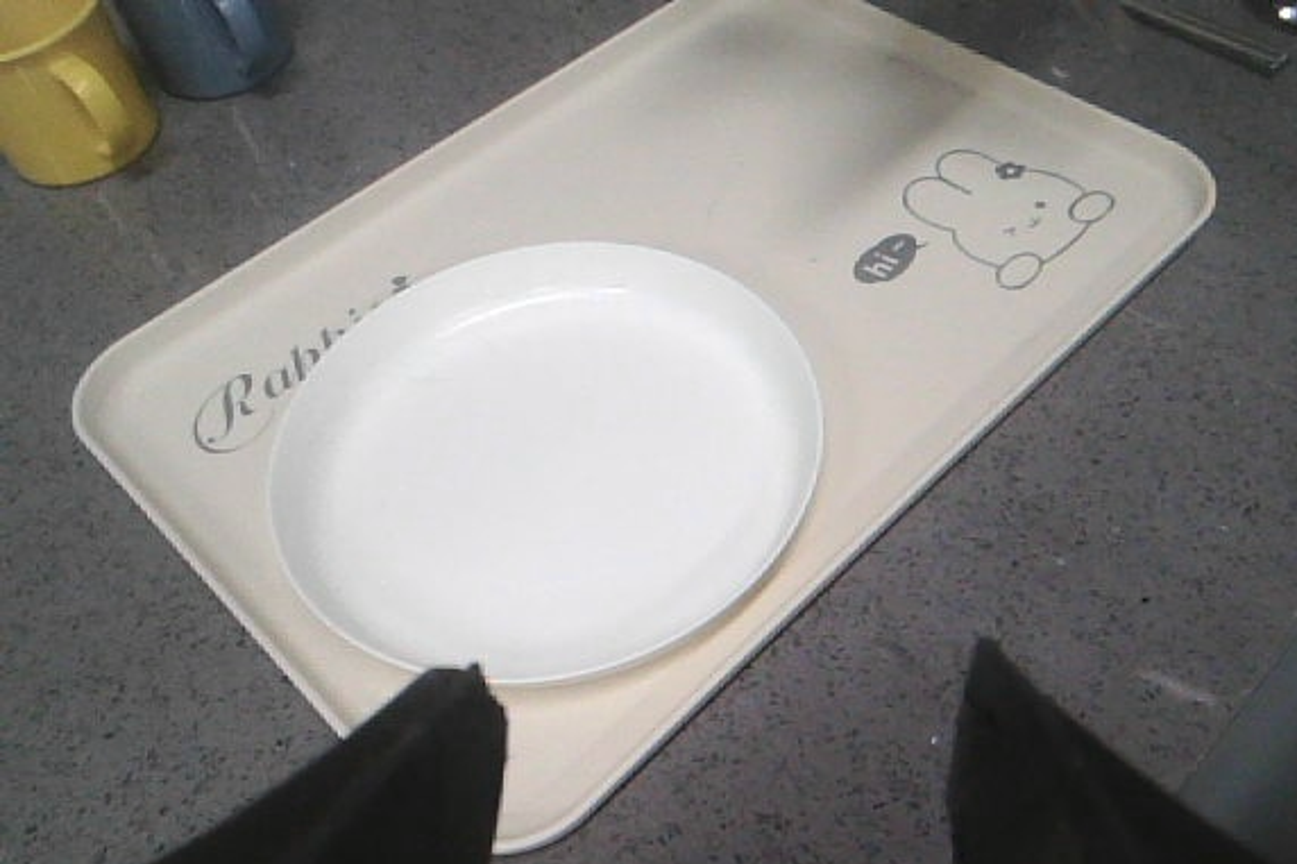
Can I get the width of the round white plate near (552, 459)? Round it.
7 in, roughly.
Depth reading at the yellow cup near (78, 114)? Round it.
Roughly 19 in.
